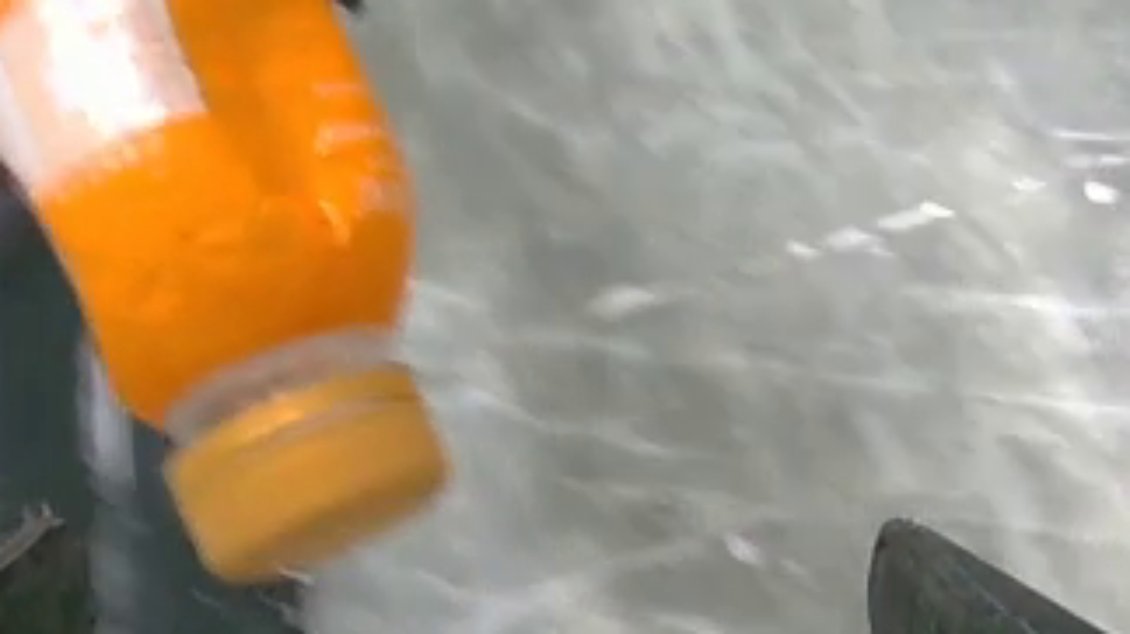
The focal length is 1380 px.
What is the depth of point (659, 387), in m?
0.41
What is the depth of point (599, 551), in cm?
39.9
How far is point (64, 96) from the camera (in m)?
0.19
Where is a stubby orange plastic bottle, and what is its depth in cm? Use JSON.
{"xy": [131, 22], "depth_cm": 19.3}
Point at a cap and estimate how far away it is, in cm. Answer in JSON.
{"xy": [334, 460], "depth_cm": 18.6}
